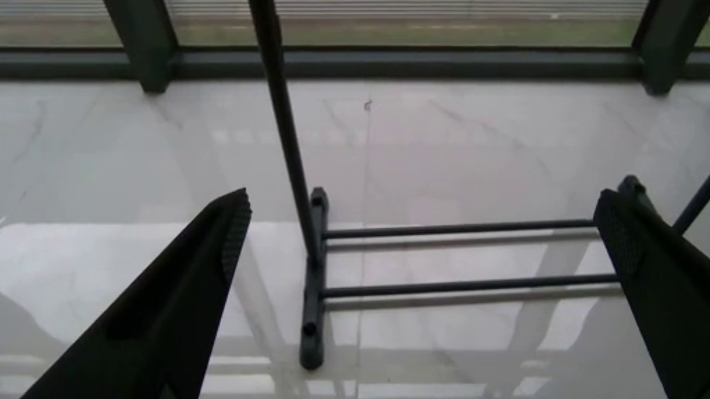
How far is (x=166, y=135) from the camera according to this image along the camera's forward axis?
1.216 m

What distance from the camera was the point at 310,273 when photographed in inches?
33.80

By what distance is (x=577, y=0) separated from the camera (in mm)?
1271

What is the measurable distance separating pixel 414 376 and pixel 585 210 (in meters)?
0.553

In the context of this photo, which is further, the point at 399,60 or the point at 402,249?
the point at 399,60

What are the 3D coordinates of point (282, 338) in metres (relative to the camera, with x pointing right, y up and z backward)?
(-0.130, -0.248, -0.812)

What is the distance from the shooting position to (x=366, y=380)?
2.473 feet

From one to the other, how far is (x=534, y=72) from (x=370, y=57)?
19.32 inches

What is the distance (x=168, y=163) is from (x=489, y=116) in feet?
2.771

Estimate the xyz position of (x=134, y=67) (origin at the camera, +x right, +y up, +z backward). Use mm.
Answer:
(-616, 369, -1302)

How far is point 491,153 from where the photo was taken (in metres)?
1.128

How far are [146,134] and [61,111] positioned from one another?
0.282 meters

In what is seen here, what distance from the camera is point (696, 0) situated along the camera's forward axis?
1102 millimetres

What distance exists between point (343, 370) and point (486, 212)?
0.472 meters

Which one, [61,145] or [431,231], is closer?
[431,231]

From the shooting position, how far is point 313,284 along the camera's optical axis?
83.9 cm

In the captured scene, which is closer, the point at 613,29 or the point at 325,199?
the point at 325,199

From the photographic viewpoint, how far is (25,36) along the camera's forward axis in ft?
4.613

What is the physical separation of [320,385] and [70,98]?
1129 mm

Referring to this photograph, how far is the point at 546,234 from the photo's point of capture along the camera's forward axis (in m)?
0.950

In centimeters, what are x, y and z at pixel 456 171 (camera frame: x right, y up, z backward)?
(24.5, 6.8, -108.9)
